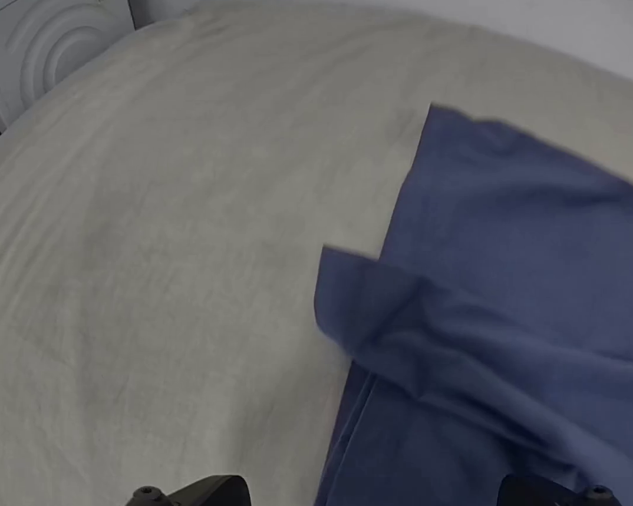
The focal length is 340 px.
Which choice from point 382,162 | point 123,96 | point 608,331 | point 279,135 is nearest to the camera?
point 608,331

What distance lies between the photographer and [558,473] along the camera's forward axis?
10.5cm

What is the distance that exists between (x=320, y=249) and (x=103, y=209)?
191mm

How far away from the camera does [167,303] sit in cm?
18.2

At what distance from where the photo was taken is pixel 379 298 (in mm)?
164

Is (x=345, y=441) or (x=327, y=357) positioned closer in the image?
(x=345, y=441)

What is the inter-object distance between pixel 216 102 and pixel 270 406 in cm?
31.4

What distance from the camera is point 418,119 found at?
0.281 meters

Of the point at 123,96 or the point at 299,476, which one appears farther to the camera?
the point at 123,96

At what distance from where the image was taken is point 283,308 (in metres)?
0.172

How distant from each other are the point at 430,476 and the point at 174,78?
520mm

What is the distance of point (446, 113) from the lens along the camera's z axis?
0.856 ft

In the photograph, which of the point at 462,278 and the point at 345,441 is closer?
the point at 345,441

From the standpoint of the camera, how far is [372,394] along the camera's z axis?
5.44 inches

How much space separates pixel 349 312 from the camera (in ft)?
0.529

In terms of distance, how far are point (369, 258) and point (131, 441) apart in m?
0.160

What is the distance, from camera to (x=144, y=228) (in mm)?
224

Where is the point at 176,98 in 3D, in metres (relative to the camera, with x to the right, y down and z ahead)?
(-0.168, -0.188, 0.359)

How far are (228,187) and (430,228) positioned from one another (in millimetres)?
143

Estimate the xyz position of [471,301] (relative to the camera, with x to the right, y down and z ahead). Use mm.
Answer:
(79, 23, 158)

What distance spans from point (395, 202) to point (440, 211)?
0.097 ft

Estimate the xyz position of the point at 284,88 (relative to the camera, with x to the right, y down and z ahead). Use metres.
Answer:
(-0.039, -0.178, 0.339)

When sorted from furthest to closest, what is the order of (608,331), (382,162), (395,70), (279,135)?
1. (395,70)
2. (279,135)
3. (382,162)
4. (608,331)
